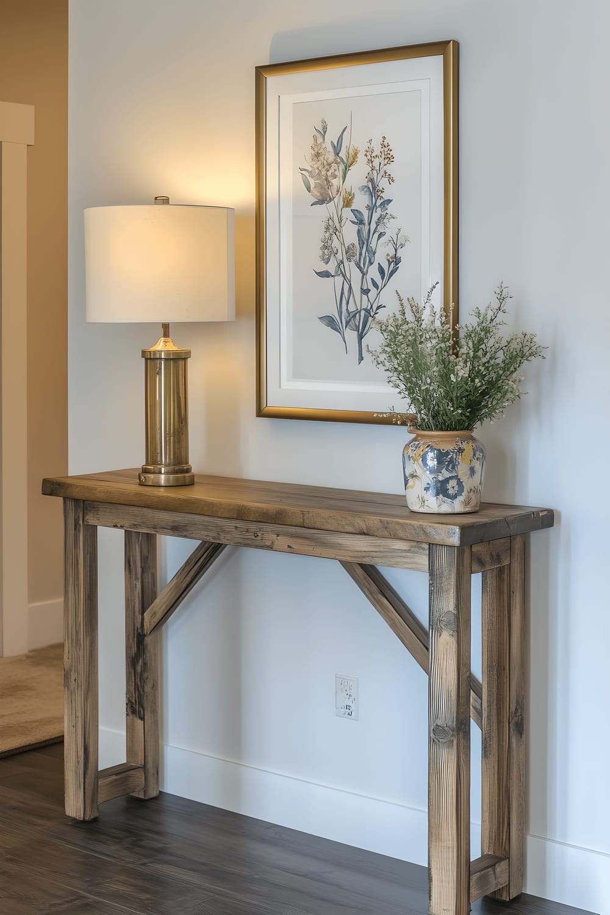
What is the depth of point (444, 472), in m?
2.18
